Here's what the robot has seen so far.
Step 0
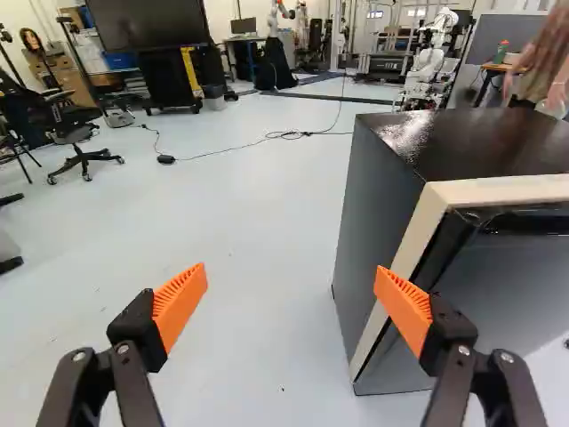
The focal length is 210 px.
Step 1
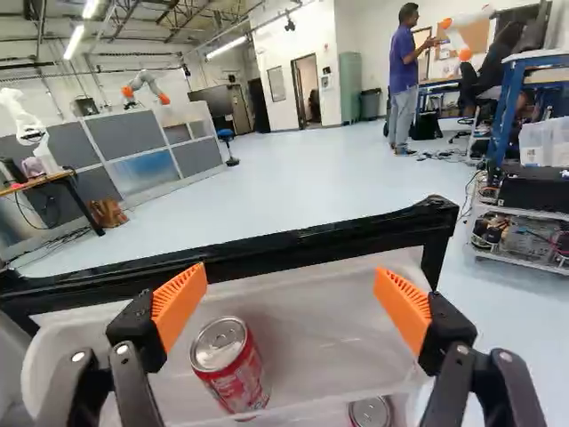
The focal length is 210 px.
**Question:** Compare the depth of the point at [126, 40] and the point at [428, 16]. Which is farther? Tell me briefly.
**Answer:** I'd go with the point at [126, 40].

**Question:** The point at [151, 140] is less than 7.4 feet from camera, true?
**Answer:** no

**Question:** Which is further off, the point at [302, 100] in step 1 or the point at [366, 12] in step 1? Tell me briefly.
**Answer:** I'd go with the point at [302, 100] in step 1.

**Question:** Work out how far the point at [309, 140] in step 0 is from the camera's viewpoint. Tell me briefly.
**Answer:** The camera is 8.3 feet from the point at [309, 140] in step 0.

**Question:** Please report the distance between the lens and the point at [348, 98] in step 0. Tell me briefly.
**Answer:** Maybe 13.6 feet.

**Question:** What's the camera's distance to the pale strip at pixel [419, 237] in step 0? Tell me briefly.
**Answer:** 1.0 feet, roughly.

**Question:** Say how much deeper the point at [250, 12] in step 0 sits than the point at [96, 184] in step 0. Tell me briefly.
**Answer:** by 11.3 feet

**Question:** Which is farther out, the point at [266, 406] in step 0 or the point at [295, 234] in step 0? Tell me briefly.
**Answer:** I'd go with the point at [295, 234] in step 0.

